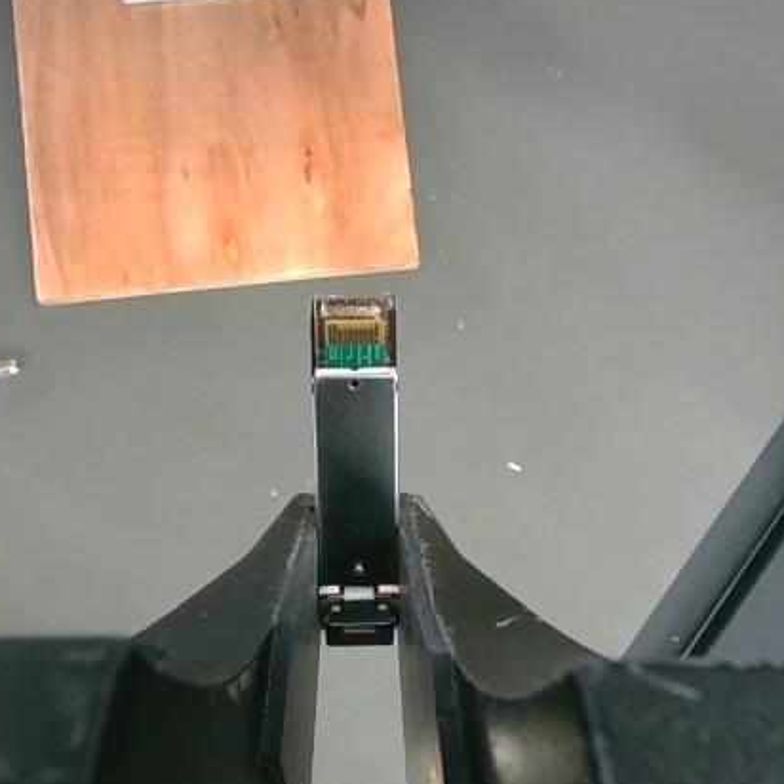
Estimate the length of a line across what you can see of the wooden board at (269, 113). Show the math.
Actual span: about 22.4 cm
Endpoints: (24, 138), (402, 101)
Span in pixels = sqrt((402 - 24)^2 + (138 - 101)^2) = 380 px
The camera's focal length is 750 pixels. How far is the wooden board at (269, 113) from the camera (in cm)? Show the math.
Distance from the camera = focal length * actual span / span in pixels = 750 * 22.4 / 380 = 44.2 cm
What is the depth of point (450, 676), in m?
0.066
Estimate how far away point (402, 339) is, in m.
0.444
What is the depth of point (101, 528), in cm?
43.1
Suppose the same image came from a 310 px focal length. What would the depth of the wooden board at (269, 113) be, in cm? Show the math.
Distance from the camera = focal length * actual span / span in pixels = 310 * 22.4 / 380 = 18.3 cm
